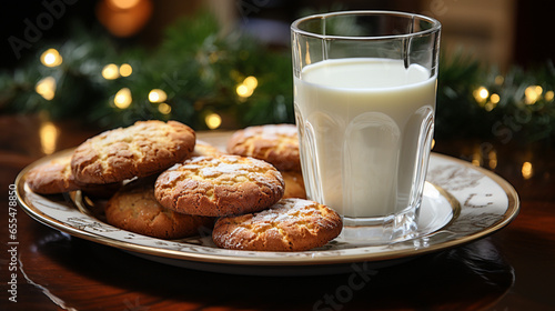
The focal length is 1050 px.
distance from camera to the stack of cookies at 191,189? A rough figure will do.

54 cm.

What's the range from the camera to the glass of milk at 366,116? A rough figure will do.

57 cm.

ok so the plate at 442,226 and the point at 110,119, which one is further away from the camera in this shot

The point at 110,119.

